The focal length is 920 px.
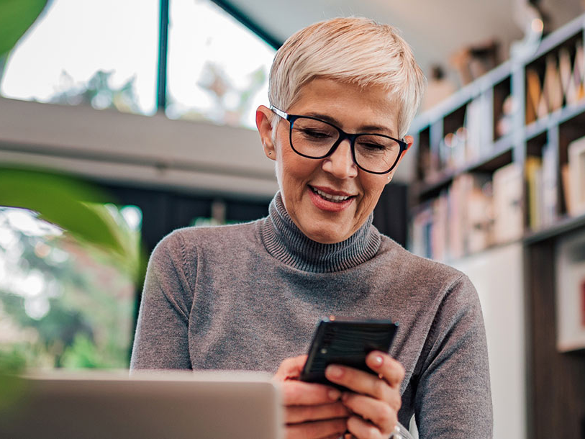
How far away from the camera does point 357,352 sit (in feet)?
2.72

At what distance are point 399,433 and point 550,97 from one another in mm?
2730

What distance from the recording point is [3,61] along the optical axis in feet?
0.89

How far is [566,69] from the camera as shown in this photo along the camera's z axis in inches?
133

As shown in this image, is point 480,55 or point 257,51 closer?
point 480,55

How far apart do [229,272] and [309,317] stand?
13 centimetres

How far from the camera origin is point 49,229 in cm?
23

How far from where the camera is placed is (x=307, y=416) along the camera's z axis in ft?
2.85

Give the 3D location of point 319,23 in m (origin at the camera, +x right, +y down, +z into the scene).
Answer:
(0.03, -0.26, 1.20)

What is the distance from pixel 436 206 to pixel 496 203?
513 millimetres

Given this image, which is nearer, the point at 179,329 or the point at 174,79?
the point at 179,329

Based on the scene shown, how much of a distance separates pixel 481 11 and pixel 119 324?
212 cm

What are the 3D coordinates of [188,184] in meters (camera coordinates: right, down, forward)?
(-0.49, -0.17, 4.37)

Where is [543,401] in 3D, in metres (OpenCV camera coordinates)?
(0.90, 0.65, 3.31)

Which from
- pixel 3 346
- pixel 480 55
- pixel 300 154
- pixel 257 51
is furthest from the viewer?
pixel 257 51

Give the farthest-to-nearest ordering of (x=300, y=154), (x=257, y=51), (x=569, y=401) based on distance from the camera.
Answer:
(x=257, y=51), (x=569, y=401), (x=300, y=154)

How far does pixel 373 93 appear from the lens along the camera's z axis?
1160 mm

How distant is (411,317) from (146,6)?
3.81 m

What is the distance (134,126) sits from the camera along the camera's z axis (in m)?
4.27

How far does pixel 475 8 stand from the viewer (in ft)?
13.3

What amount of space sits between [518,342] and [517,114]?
0.89 m

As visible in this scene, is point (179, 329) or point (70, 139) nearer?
point (179, 329)

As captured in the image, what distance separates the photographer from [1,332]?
0.24 m
